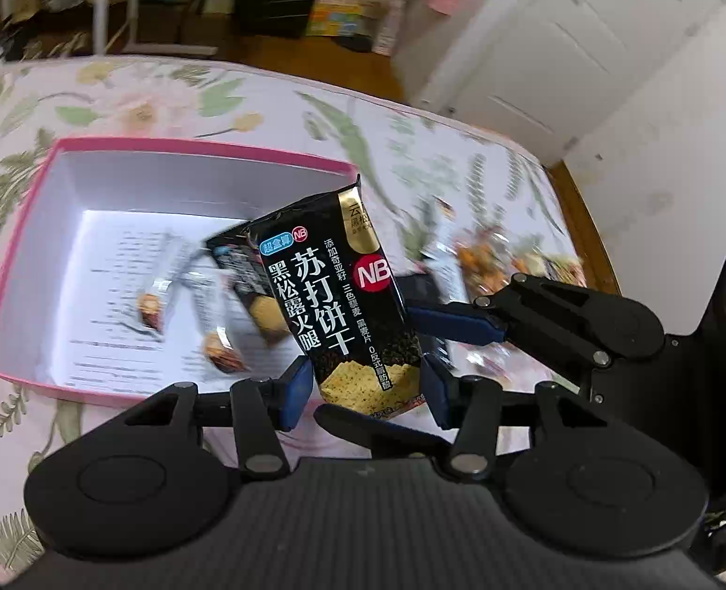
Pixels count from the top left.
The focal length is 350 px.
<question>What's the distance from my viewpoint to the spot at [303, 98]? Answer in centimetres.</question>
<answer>48.1 cm</answer>
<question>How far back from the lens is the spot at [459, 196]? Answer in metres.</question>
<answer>0.518 m</answer>
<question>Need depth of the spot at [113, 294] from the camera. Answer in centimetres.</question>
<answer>27.1 cm</answer>
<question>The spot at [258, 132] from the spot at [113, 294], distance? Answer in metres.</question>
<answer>0.279 m</answer>
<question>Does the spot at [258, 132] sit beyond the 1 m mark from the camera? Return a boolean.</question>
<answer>false</answer>
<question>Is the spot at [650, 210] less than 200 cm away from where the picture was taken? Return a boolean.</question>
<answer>true</answer>
